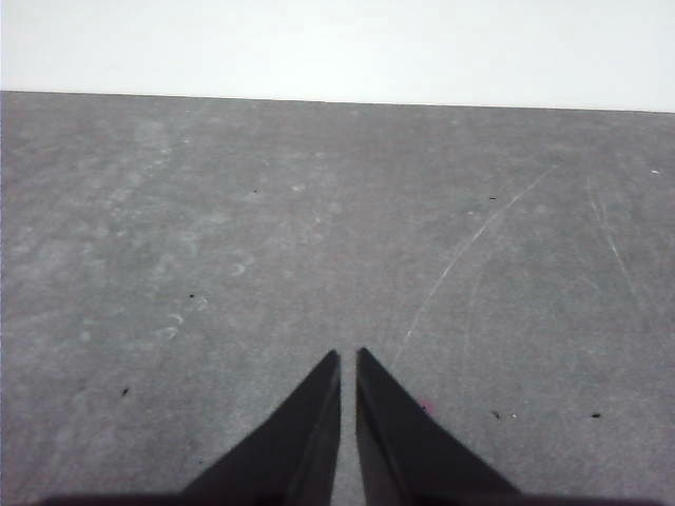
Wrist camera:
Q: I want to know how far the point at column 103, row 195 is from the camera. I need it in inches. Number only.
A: 16.9
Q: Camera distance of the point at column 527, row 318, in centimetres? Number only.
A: 31.3
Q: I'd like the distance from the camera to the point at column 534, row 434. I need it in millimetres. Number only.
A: 240
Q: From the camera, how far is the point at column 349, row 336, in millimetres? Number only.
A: 293
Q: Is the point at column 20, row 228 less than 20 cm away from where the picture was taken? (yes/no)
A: no
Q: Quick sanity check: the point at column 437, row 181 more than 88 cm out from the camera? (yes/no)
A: no
